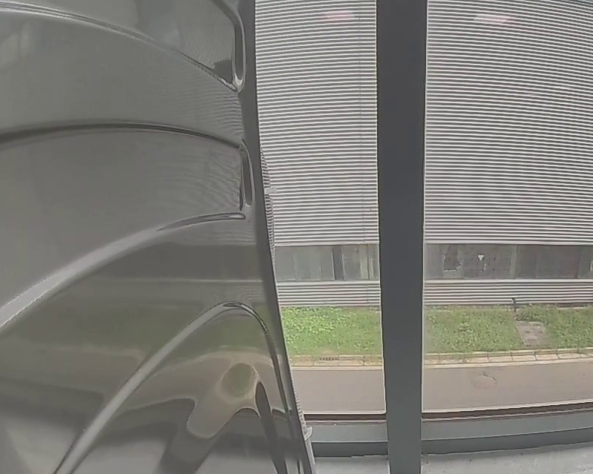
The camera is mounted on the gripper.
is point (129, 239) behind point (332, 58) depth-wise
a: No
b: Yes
a
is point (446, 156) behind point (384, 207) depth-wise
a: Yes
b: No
a
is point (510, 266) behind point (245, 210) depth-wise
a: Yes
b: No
a
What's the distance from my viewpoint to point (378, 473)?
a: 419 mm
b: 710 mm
b
